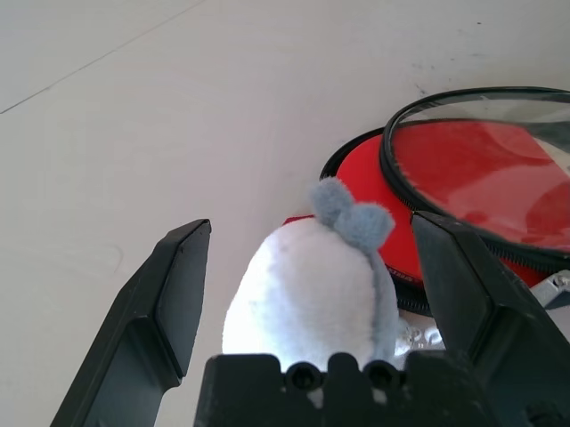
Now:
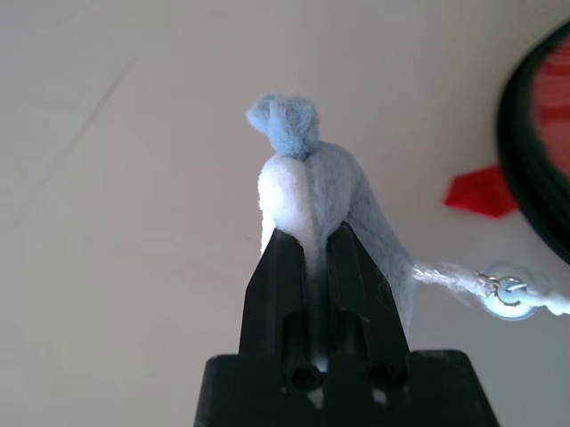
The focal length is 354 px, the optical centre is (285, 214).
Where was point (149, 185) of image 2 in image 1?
[48, 182]
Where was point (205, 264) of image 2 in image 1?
[86, 248]
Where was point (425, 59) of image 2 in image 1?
[293, 140]
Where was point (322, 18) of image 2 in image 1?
[231, 100]
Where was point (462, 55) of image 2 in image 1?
[316, 143]
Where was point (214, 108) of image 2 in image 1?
[128, 138]
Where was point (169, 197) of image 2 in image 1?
[66, 194]
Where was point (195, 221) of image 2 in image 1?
[86, 215]
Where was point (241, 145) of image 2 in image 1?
[145, 167]
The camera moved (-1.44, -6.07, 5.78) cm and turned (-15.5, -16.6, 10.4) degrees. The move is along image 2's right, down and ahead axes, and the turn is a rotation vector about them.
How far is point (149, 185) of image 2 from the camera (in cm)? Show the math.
Match in image 1: (48, 182)
Lens distortion: small
Without the rotation = (48, 182) rotated by (15.5, 16.6, -10.4) degrees = (159, 124)
Disparity in y = 124 - 185 = -61 px
Pixels from centre = 124 - 214 = -90 px
Depth = (focal length · move down - pixels from centre · move ahead) / disparity = (354 · (-6.07) - (-90) · 5.78) / (-61) = (-2148.78 - (-520.2)) / (-61) = -1628.58 / (-61) = 26.7 cm
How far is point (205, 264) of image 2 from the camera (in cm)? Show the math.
Match in image 1: (86, 248)
Lens distortion: small
Without the rotation = (86, 248) rotated by (15.5, 16.6, -10.4) degrees = (205, 176)
Disparity in y = 176 - 264 = -88 px
Pixels from centre = 176 - 214 = -38 px
Depth = (focal length · move down - pixels from centre · move ahead) / disparity = (354 · (-6.07) - (-38) · 5.78) / (-88) = (-2148.78 - (-219.64)) / (-88) = -1929.14 / (-88) = 21.9 cm
